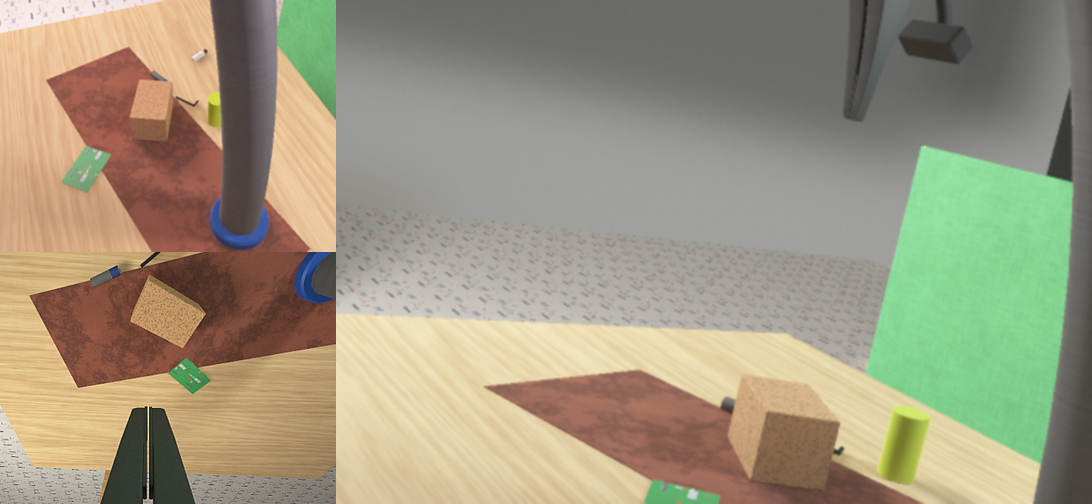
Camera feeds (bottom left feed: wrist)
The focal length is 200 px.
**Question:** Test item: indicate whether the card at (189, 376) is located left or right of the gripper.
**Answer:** Right.

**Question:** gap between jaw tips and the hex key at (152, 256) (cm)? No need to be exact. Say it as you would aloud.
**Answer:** Thirty centimetres.

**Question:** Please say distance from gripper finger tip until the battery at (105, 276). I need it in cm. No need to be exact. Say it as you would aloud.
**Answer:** Thirty centimetres.

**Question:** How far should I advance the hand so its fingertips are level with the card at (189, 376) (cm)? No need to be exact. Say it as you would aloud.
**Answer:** Twenty-nine centimetres.

